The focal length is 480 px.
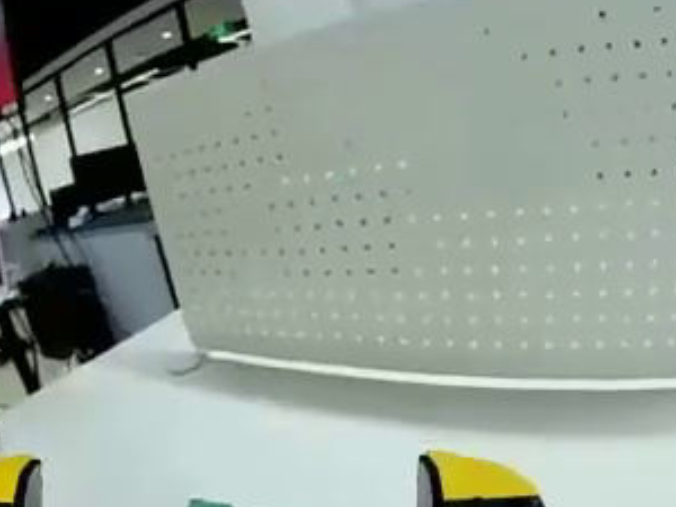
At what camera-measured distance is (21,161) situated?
4.702 meters

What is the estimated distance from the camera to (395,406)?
0.469m

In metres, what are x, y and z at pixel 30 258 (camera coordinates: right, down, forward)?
(-2.027, 0.043, 2.694)

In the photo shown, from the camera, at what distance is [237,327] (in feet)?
1.974

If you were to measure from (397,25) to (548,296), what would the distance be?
10.88 inches

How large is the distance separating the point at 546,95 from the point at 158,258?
7.274ft

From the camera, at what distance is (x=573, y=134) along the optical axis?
14.03 inches

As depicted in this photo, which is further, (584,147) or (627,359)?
(627,359)

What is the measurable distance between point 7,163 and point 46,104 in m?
0.910

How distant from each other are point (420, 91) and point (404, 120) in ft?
0.102

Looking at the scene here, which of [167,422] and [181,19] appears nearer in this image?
[167,422]

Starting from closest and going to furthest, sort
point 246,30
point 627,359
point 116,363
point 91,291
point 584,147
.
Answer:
point 584,147 → point 627,359 → point 116,363 → point 91,291 → point 246,30

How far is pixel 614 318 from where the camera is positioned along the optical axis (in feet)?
1.275

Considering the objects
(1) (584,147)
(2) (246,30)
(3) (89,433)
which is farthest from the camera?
(2) (246,30)

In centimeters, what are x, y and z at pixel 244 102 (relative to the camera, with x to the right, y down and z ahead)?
(-9.5, -16.1, 48.2)

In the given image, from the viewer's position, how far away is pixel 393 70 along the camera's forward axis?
1.330ft

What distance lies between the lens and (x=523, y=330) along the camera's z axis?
434mm

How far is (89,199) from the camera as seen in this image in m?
2.696

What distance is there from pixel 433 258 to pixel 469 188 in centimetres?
7.7

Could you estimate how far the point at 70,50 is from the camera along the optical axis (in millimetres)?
4182

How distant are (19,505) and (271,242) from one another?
0.468 m

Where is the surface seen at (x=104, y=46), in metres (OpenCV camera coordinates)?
(-2.322, -2.176, 4.155)

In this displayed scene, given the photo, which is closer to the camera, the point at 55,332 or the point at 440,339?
the point at 440,339
